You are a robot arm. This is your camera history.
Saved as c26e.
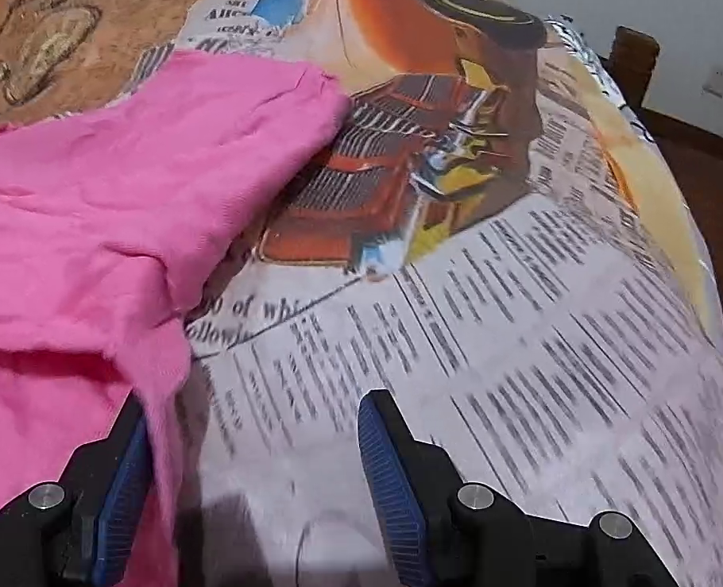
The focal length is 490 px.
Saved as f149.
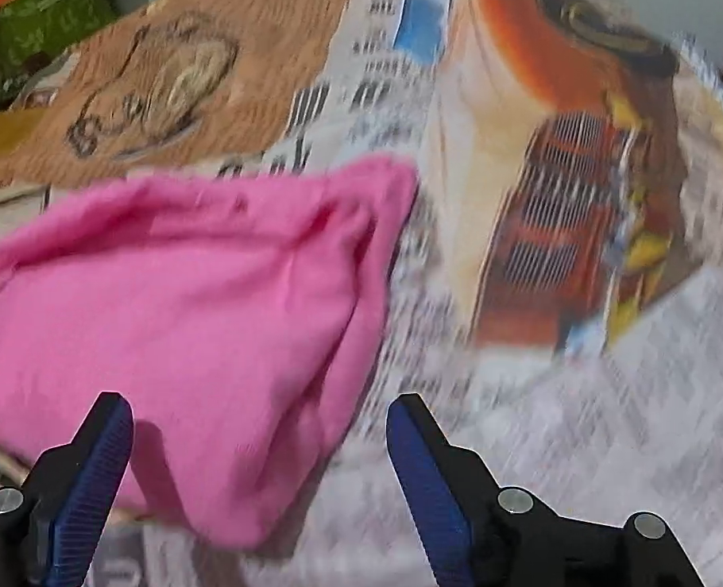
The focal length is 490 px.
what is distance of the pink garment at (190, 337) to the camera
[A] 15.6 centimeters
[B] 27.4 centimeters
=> [A] 15.6 centimeters
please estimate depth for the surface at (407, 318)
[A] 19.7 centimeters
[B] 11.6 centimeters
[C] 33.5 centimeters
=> [A] 19.7 centimeters
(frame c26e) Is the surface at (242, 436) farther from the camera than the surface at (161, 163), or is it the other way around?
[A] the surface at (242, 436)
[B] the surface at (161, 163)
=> [B] the surface at (161, 163)
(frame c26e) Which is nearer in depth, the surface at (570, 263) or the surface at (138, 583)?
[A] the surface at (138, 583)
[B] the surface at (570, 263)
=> [A] the surface at (138, 583)
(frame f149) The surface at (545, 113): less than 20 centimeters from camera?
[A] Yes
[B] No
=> [B] No
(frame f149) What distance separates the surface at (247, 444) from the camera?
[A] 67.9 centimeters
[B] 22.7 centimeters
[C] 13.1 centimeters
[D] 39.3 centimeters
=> [C] 13.1 centimeters
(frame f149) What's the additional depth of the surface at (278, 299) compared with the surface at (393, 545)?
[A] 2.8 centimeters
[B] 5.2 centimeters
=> [A] 2.8 centimeters
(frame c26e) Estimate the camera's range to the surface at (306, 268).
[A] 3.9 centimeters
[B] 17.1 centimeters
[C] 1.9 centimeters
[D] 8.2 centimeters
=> [B] 17.1 centimeters
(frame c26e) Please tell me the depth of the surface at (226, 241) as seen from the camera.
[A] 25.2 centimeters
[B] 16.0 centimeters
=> [B] 16.0 centimeters
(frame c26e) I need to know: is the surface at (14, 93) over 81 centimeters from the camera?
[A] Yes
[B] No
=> [B] No
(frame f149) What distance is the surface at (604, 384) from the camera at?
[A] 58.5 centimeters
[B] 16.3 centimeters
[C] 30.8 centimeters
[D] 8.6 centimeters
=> [B] 16.3 centimeters
